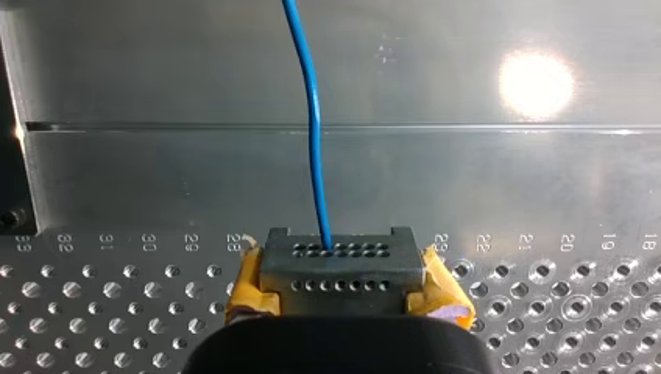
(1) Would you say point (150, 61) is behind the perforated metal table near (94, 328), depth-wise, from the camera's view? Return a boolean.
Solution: False
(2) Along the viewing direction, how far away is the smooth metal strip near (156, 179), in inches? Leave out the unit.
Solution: 8.5
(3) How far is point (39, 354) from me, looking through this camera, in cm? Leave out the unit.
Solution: 24.1
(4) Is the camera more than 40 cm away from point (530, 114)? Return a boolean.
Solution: False
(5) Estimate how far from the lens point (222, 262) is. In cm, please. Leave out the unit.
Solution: 22.8
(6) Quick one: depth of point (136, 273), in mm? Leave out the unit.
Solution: 229
